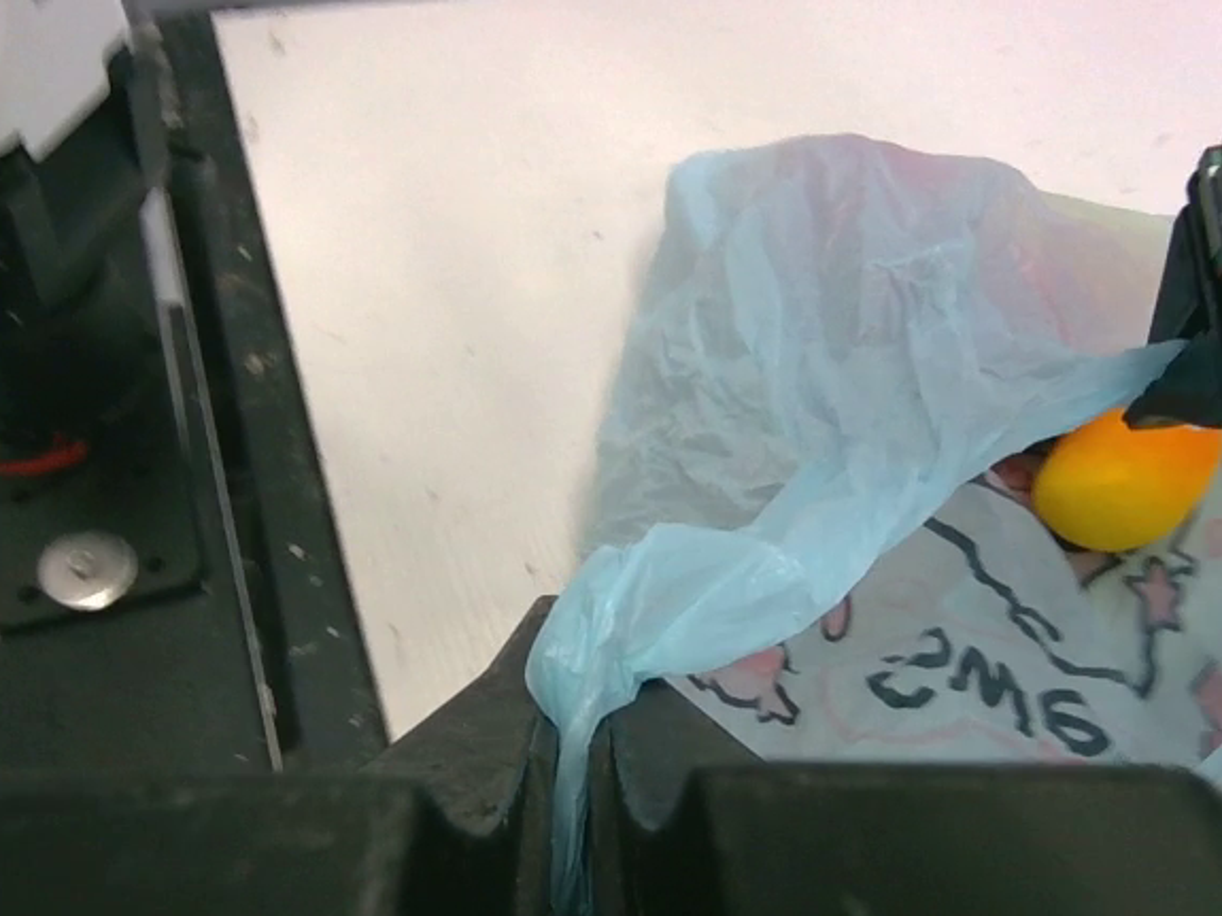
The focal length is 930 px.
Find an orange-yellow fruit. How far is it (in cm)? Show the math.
Pixel: (1125, 479)
Edges: (1042, 467), (1202, 498)
Apparent size = √((1202 - 1042)² + (498 - 467)²) = 163 px
Actual size ≈ 6.0 cm
Depth = focal length × actual size / apparent size = 930 × 6.0 / 163 = 34.2 cm
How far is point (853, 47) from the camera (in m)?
0.549
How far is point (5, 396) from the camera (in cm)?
31.4
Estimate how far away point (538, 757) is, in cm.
8.5
